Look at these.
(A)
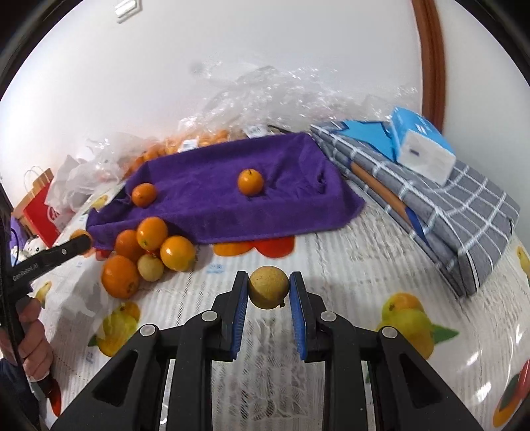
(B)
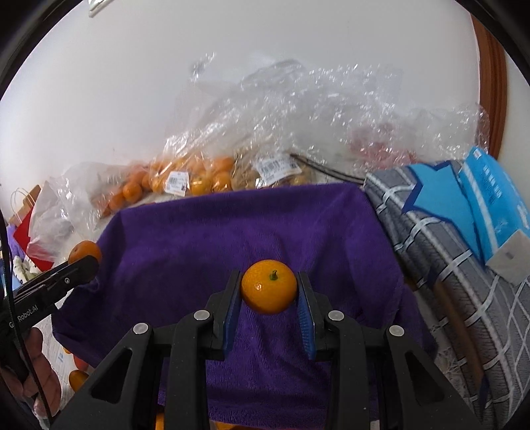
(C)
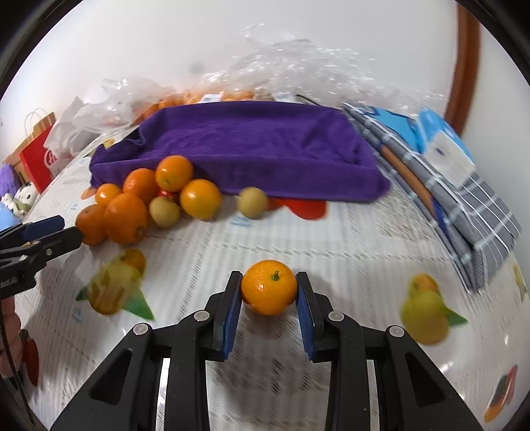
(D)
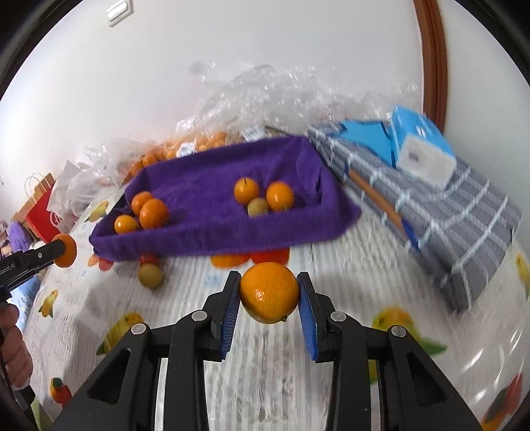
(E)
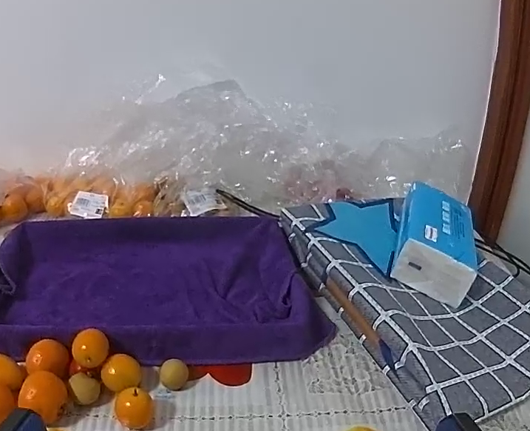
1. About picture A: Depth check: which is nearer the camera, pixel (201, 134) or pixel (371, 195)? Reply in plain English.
Between pixel (371, 195) and pixel (201, 134), the nearer to the camera turns out to be pixel (371, 195).
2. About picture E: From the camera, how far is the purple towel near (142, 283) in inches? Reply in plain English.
Measured from the camera, the purple towel near (142, 283) is 18.9 in away.
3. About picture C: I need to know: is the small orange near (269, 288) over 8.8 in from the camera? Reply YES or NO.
NO.
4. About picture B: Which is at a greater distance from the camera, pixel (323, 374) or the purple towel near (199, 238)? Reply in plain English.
Comparing how far pixel (323, 374) and the purple towel near (199, 238) are from the camera, the farther is the purple towel near (199, 238).
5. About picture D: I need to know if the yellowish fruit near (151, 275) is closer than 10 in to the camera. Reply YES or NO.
YES.
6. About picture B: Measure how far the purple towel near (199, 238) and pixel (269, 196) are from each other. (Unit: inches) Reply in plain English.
As the crow flies, the purple towel near (199, 238) to pixel (269, 196) is 3.7 in.
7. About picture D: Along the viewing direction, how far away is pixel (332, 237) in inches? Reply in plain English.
The image puts pixel (332, 237) at a depth of 7.7 in.
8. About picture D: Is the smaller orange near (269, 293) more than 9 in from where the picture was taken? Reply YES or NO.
NO.
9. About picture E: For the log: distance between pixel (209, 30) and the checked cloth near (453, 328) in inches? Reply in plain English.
Straight-line distance, pixel (209, 30) to the checked cloth near (453, 328): 20.2 in.
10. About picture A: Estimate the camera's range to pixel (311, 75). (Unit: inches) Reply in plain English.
The depth of pixel (311, 75) is 15.0 in.
